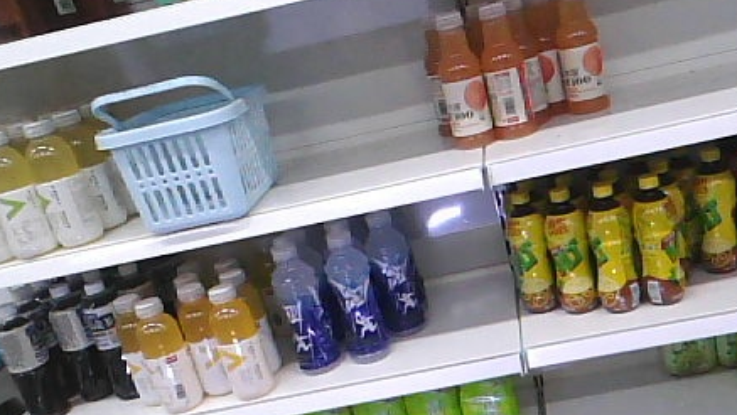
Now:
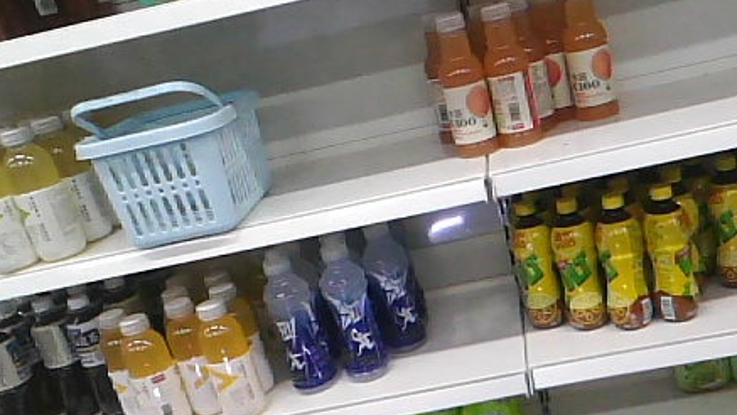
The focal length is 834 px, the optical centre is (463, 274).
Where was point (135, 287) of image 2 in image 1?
[148, 274]
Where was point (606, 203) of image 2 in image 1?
[596, 192]
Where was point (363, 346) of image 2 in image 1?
[366, 329]
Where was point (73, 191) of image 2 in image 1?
[91, 181]
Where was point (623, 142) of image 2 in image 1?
[612, 133]
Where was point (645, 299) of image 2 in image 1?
[633, 283]
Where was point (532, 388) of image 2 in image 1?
[526, 368]
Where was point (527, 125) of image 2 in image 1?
[521, 118]
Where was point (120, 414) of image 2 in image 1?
[134, 395]
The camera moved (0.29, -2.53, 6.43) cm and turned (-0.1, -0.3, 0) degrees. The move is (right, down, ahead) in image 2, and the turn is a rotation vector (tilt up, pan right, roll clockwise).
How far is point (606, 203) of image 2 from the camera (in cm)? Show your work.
Match in image 1: (596, 192)
Lens distortion: small
Without the rotation = (596, 192) rotated by (0.1, 0.3, 0) degrees = (601, 190)
Parallax in y = 190 - 203 = -13 px
Pixels from centre = 190 - 274 = -84 px
Depth = (focal length × move down - pixels from centre × move ahead) / parallax = (834 × (-2.53) - (-84) × 6.43) / (-13) = (-2110.02 - (-540.12)) / (-13) = -1569.9 / (-13) = 120.8 cm
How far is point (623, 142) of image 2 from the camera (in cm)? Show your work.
Match in image 1: (612, 133)
Lens distortion: small
Without the rotation = (612, 133) rotated by (0.1, 0.3, 0) degrees = (617, 131)
Parallax in y = 131 - 142 = -11 px
Pixels from centre = 131 - 274 = -143 px
Depth = (focal length × move down - pixels from centre × move ahead) / parallax = (834 × (-2.53) - (-143) × 6.43) / (-11) = (-2110.02 - (-919.49)) / (-11) = -1190.53 / (-11) = 108.2 cm
